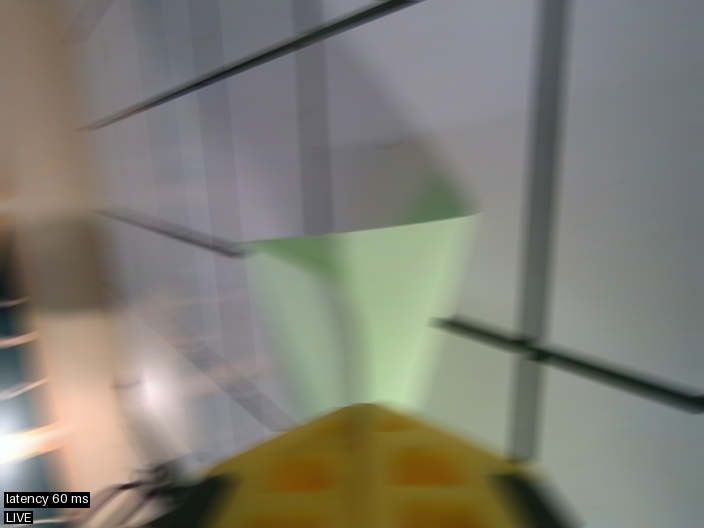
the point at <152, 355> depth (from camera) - 49.7 centimeters
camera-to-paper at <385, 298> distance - 12.9 centimeters
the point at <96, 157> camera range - 53.8 centimeters
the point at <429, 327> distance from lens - 14.1 centimeters
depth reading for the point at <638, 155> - 9.2 centimeters
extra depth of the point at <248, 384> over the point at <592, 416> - 17.7 centimeters
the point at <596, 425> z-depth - 11.0 centimeters
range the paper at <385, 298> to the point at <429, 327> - 2.2 centimeters
